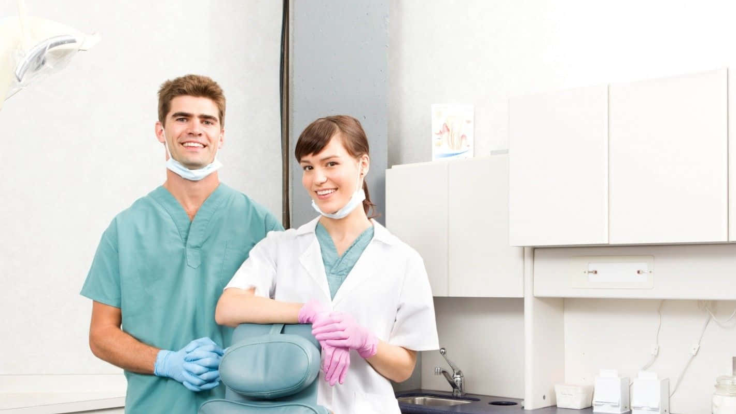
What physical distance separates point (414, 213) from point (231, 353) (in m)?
1.83

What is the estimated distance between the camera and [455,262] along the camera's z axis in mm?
3806

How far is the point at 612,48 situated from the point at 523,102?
605 millimetres

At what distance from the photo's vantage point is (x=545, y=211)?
3330 millimetres

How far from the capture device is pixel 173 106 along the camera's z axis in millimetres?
2553

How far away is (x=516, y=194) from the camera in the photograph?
342 cm

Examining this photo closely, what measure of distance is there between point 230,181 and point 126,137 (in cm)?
60

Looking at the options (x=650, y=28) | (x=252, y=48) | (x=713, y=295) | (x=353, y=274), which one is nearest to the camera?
(x=353, y=274)

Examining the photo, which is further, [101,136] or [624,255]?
[101,136]

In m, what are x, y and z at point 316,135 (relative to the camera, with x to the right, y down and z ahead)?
(-0.16, -0.22, 2.58)

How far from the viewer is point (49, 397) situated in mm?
3438

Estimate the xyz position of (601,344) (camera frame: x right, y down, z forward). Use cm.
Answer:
(104, 61, 362)

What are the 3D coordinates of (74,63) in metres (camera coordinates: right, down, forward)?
(-1.35, -0.66, 3.87)

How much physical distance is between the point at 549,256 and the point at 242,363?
171cm

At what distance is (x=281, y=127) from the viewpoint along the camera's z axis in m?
4.32

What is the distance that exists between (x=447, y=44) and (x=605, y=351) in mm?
1808

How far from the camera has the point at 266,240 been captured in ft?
8.58

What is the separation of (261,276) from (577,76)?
198cm

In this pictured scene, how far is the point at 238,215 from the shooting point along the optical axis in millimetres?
2661

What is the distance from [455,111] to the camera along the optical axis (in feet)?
13.3

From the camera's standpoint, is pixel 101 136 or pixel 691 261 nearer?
pixel 691 261

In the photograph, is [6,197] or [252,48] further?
[252,48]

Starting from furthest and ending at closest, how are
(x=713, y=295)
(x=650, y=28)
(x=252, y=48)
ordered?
1. (x=252, y=48)
2. (x=650, y=28)
3. (x=713, y=295)
